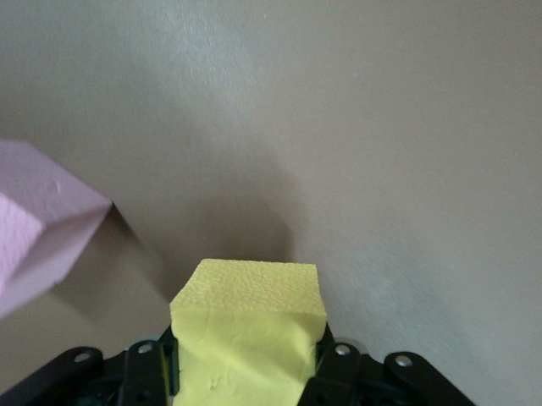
<question>please estimate depth for the spot at <100, 95>
Measure in inches. Roughly is fine. Number only.</question>
<answer>7</answer>
<question>How much is the distance from the spot at <135, 316> to the spot at <100, 95> (inches)? Roughly is fine. Number only.</question>
<answer>5</answer>
<question>What's the distance to the spot at <102, 181> from the camera position (inches)? Roughly is fine. Number only.</question>
<answer>8</answer>
<question>Does the spot at <171, 97> lie beyond 18 inches of the camera? (yes/no)</question>
<answer>no</answer>
<question>From this vantage point, how far off is the spot at <217, 89> (inches)? Roughly is fine. Number only.</question>
<answer>7</answer>
<question>How much distance separates the camera from the spot at <135, 316> (inches)? Roughly is fine. Number only.</question>
<answer>8</answer>
<question>how far away is the spot at <528, 172> from the camera in this shot
Measure in inches. Roughly is fine. Number only.</question>
<answer>8</answer>
